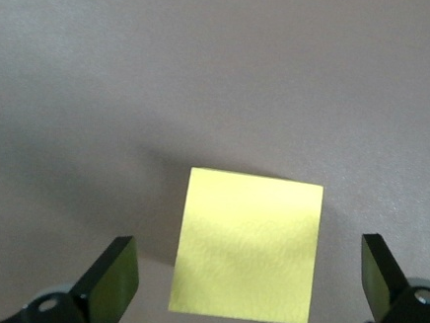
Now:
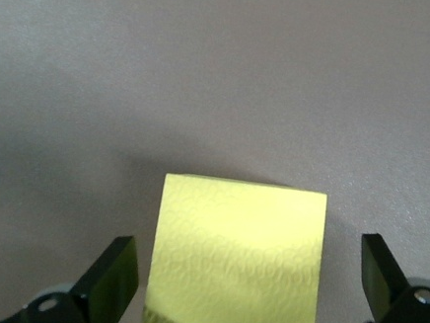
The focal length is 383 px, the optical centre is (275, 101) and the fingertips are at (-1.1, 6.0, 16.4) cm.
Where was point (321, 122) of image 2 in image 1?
[318, 124]
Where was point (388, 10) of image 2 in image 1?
[379, 25]
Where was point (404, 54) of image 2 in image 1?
[393, 65]
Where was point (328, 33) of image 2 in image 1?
[326, 44]
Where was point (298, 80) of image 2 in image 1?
[299, 86]
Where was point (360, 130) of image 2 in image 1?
[353, 132]
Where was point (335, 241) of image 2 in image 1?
[329, 227]
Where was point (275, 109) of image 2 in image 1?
[279, 111]
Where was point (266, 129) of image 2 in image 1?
[271, 129]
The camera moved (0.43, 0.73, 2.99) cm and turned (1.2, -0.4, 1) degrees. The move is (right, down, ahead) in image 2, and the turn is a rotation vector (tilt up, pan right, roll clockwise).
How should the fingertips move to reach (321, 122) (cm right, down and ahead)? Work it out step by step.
In image 1: (318, 124)
Lens distortion: small
Without the rotation = (318, 124) rotated by (-1.2, 0.4, -1) degrees = (321, 131)
Parallax in y = 131 - 122 = 9 px, too small to triangulate
Depth ~ 21.0 cm
Right of the camera = (x - centre x) * depth / focal length = (321 - 275) * 21.0 / 383 = 2.5 cm
Down from the camera = (y - centre y) * depth / focal length = (122 - 101) * 21.0 / 383 = 1.2 cm
From the fingertips = (right, down, depth) - fingertips = (2.5, 1.2, 21.0) - (-1.1, 6.0, 16.4) = (3.6, -4.8, 4.6) cm
Is that point where the fingertips would close? no
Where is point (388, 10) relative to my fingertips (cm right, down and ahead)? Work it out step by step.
In image 1: (379, 25)
Lens distortion: small
Without the rotation = (379, 25) rotated by (-1.2, 0.4, -1) degrees = (380, 31)
Parallax in y = 31 - 10 = 21 px
Pixels from centre = 31 - 101 = -70 px
Depth = (focal length * move down - pixels from centre * move ahead) / parallax = (383 * 0.73 - (-70) * 2.99) / 21 = (279.59 - (-209.3)) / 21 = 488.89 / 21 = 23.3 cm
Right of the camera = (x - centre x) * depth / focal length = (388 - 275) * 23.3 / 383 = 6.9 cm
Down from the camera = (y - centre y) * depth / focal length = (10 - 101) * 23.3 / 383 = -5.5 cm
From the fingertips = (right, down, depth) - fingertips = (6.9, -5.5, 23.3) - (-1.1, 6.0, 16.4) = (8.0, -11.5, 6.9) cm
Is that point where the fingertips would close? no
